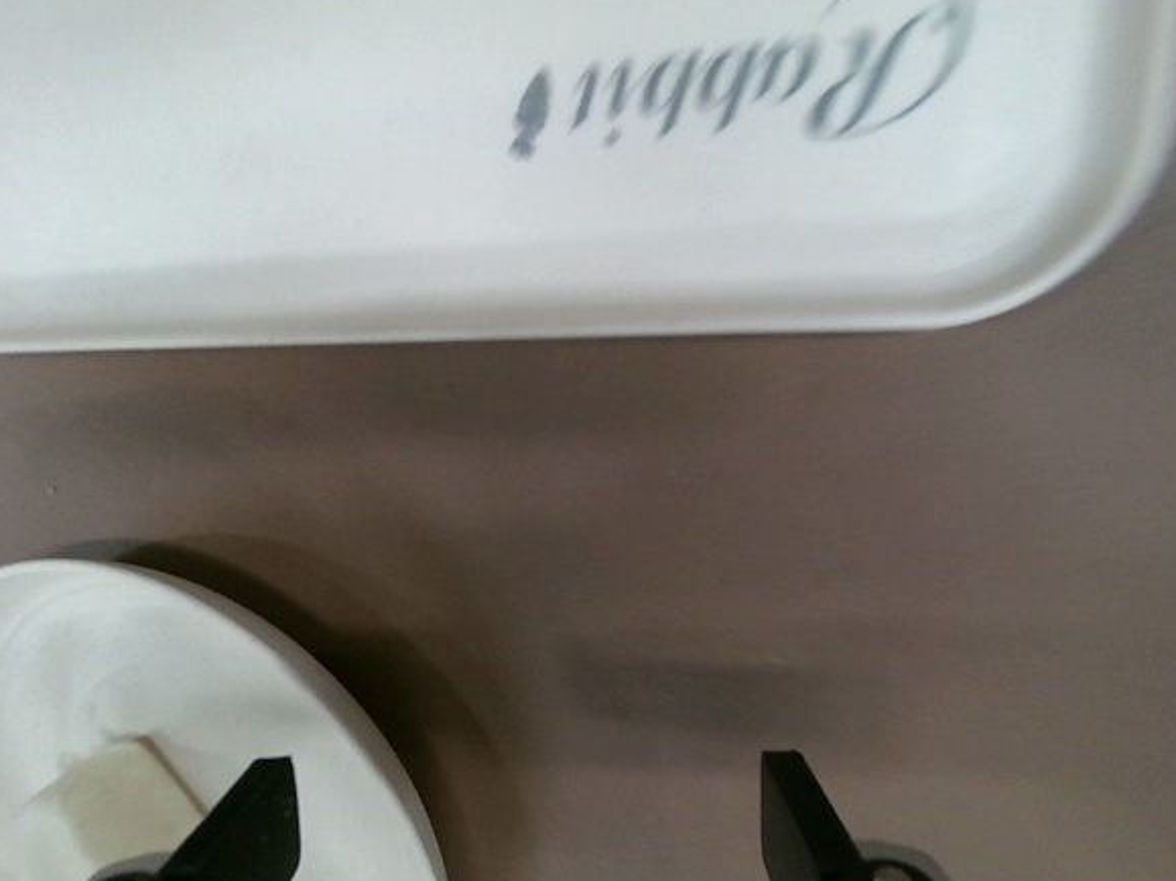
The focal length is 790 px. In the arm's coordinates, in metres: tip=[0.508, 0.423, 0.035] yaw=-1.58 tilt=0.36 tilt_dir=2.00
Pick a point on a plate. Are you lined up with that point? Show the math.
Plate: pixel (232, 683)
Where the gripper would land: (588, 677)
Error right in the picture ≈ -0.099 m
Error up in the picture ≈ -0.009 m
Picture right, in the arm's axes = (cos(yaw), sin(yaw)) = (cos(-1.58), sin(-1.58)) = (-0.009, -1.000)
Picture up, in the arm's axes = (-sin(yaw), cos(yaw)) = (1.000, -0.009)
Move = error right × picture right + error up × picture up = -0.099 × (-0.009, -1.000) + (-0.009) × (1.000, -0.009) = (-0.008, 0.099) m
Target = tip + move = (0.508, 0.423) + (-0.008, 0.099) = (0.500, 0.522) m
Length of the move = √((-0.008)² + 0.099²) = 0.099 m
Lined up (within 0.02 m)? 0.099 ≥ 0.02, so no
